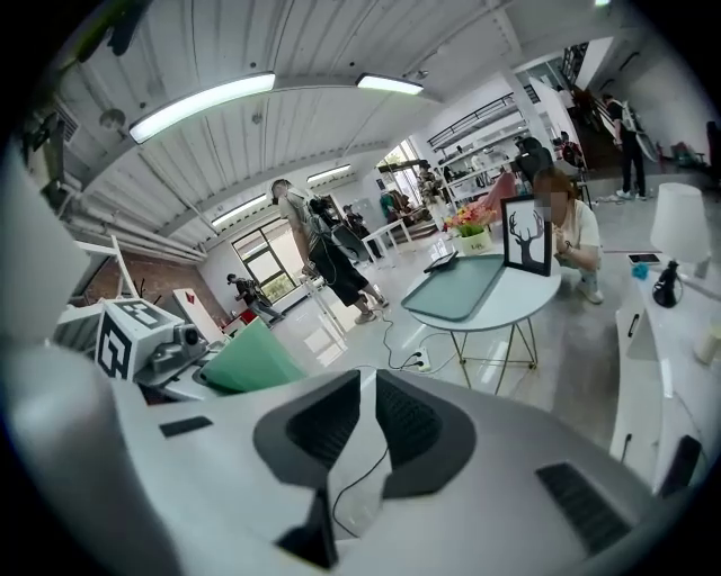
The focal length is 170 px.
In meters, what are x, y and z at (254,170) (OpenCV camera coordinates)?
(-1.960, -2.044, 2.320)

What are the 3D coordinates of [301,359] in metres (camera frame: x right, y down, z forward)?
(-0.793, 0.897, 1.925)

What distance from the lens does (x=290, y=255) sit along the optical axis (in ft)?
14.581

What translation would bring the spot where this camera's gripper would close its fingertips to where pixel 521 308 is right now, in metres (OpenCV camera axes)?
(0.336, -0.006, 0.179)

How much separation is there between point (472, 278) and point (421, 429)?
1.707 ft

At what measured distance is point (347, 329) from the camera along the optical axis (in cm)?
206.1

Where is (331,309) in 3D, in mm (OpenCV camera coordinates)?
(-585, 402, 2874)

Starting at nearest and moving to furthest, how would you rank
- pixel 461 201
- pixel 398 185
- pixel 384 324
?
pixel 384 324
pixel 461 201
pixel 398 185

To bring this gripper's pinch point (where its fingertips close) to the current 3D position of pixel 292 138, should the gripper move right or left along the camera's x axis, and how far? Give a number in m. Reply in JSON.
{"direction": "left", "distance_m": 1.180}

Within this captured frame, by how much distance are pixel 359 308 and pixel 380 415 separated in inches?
74.04

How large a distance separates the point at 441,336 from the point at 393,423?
1.305 m

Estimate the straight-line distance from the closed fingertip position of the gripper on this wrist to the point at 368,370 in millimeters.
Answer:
1341

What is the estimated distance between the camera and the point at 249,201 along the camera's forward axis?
2.618 meters

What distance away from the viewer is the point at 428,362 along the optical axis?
3.413 feet

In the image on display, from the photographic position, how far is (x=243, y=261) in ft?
12.877

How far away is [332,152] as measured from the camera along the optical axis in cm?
312.1

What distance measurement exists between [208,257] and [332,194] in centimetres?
380.5

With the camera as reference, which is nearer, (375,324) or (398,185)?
(375,324)

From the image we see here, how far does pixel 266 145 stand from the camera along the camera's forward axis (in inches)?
76.05

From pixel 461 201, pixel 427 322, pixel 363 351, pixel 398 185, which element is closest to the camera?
pixel 427 322

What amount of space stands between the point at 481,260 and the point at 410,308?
327mm

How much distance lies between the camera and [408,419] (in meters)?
0.070

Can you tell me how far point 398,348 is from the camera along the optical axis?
1.363m

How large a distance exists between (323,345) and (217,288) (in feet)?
12.333

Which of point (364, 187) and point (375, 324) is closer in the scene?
point (375, 324)

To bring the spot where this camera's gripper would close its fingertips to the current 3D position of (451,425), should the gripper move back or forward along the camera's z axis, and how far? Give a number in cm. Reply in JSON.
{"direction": "back", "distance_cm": 5.9}
